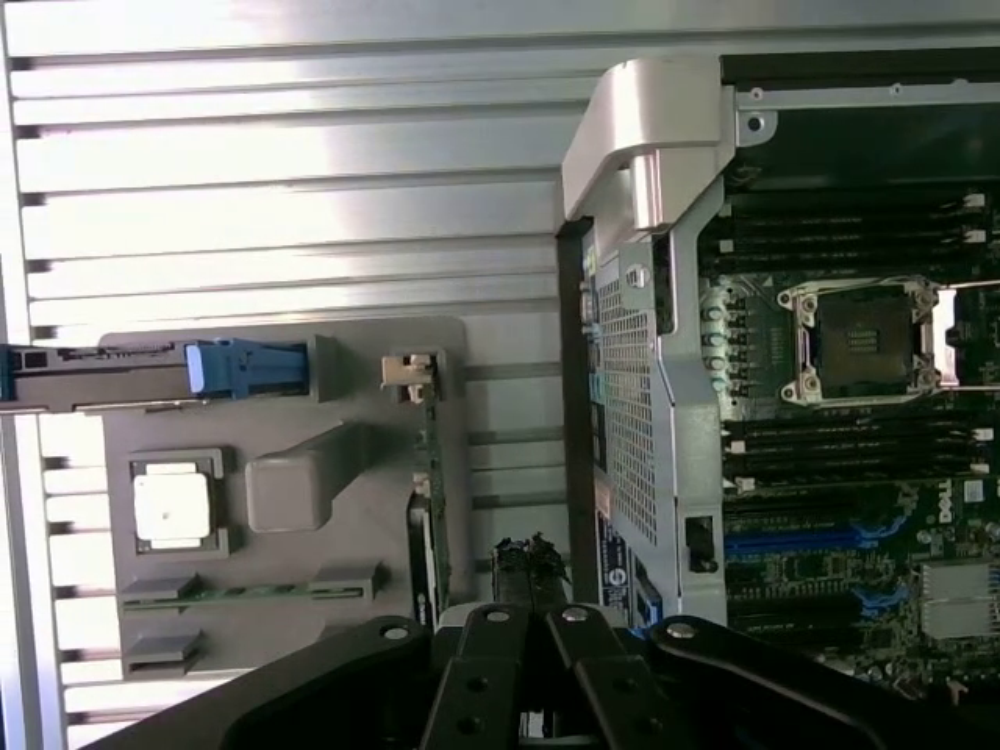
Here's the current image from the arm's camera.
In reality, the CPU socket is 8.1 cm wide.
